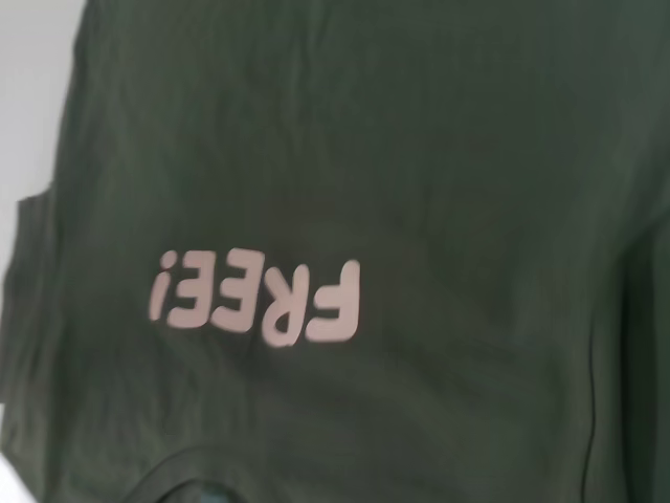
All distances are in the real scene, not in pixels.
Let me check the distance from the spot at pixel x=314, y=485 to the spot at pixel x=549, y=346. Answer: Straight-line distance, the spot at pixel x=314, y=485 to the spot at pixel x=549, y=346: 153 millimetres.
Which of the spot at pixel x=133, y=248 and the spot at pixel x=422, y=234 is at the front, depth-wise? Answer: Between the spot at pixel x=133, y=248 and the spot at pixel x=422, y=234, the lens is nearest to the spot at pixel x=422, y=234.
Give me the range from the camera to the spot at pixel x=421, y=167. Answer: The range from the camera to the spot at pixel x=421, y=167 is 360 millimetres.
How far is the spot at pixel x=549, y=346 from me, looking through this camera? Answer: From the look of it, the spot at pixel x=549, y=346 is 297 millimetres from the camera.
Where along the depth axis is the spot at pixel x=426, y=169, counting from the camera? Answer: From the lens, the spot at pixel x=426, y=169 is about 358 millimetres away.
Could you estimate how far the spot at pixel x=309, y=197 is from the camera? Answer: From the look of it, the spot at pixel x=309, y=197 is 403 millimetres from the camera.
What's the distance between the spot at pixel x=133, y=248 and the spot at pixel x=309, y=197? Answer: The distance of the spot at pixel x=133, y=248 from the spot at pixel x=309, y=197 is about 168 millimetres.
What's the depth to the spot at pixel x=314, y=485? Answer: The image puts the spot at pixel x=314, y=485 at a depth of 356 millimetres.
